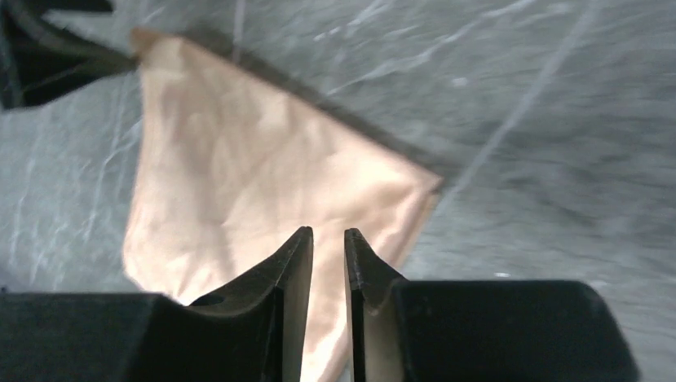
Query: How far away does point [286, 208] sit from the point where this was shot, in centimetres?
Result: about 25.6 centimetres
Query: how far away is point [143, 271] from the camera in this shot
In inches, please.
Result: about 13.2 inches
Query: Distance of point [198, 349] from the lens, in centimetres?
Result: about 4.0 centimetres
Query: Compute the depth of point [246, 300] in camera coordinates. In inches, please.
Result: about 2.9 inches
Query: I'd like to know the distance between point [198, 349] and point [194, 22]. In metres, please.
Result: about 0.293 metres
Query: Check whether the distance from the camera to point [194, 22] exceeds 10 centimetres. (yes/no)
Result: yes
